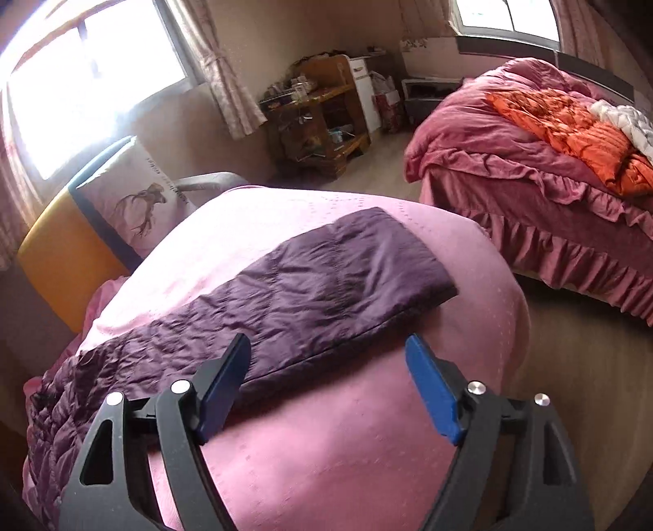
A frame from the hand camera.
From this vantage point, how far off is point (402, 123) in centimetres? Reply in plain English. The image puts point (402, 123) at a depth of 214.7 cm.
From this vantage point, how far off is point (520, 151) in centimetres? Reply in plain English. The image puts point (520, 151) at a depth of 37.0 cm.
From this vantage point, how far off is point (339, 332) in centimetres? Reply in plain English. The image puts point (339, 332) at a depth of 19.2 cm.
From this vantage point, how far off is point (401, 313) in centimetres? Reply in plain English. The image puts point (401, 313) at a depth of 18.4 cm.
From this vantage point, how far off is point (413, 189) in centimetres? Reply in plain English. The image puts point (413, 189) at a depth of 133.4 cm.
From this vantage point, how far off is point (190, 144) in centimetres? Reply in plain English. The image puts point (190, 144) at a depth of 120.1 cm.
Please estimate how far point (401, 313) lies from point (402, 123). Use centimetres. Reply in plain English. The 3D distance between point (401, 313) and point (402, 123) comes to 259.9 cm.
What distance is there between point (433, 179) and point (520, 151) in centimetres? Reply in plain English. Point (433, 179) and point (520, 151) are 23.5 cm apart.
